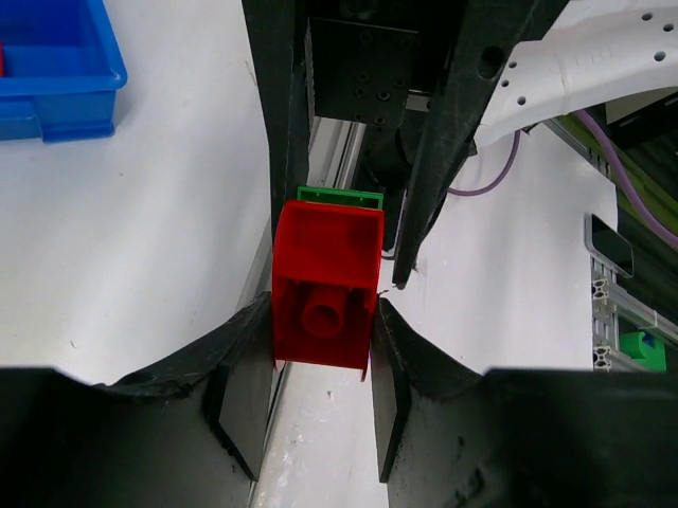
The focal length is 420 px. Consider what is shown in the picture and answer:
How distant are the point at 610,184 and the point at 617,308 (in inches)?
11.15

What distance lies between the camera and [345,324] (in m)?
0.14

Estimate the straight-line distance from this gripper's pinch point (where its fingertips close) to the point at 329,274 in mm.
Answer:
26

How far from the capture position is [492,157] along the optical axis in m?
0.65

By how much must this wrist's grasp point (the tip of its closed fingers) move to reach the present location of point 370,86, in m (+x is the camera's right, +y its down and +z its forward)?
(0.019, -0.088, 0.022)

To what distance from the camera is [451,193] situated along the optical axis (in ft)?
1.89

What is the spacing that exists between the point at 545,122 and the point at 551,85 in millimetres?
477

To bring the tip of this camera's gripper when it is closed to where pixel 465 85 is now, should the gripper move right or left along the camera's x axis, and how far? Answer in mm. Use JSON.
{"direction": "right", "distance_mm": 45}

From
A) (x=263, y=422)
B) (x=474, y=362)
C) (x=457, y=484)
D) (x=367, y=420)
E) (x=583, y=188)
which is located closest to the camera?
(x=457, y=484)

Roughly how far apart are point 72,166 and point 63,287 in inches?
3.98

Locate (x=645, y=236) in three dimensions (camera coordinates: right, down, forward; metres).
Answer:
(2.167, -0.151, 2.907)

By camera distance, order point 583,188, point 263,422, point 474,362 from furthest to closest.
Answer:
point 583,188, point 474,362, point 263,422

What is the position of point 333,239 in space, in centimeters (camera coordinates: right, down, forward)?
(-0.2, -0.6, 13.4)

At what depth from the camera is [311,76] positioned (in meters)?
0.16

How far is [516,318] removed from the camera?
58.9 cm

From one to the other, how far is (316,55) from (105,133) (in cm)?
27.3

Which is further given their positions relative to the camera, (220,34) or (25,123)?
(220,34)

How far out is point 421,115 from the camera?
396 millimetres

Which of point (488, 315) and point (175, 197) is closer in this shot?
point (175, 197)

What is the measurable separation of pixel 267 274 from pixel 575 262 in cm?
56.3

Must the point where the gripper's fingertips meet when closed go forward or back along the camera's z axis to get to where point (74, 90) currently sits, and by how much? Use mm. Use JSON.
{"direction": "forward", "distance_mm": 128}

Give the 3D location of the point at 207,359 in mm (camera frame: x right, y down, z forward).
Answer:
(-27, 21, 86)

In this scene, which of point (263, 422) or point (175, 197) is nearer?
point (263, 422)

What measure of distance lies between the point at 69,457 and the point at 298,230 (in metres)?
0.10

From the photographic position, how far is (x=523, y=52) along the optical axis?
1.169 ft

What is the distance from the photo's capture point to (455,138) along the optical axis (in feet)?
0.44

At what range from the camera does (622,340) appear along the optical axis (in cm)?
73.2
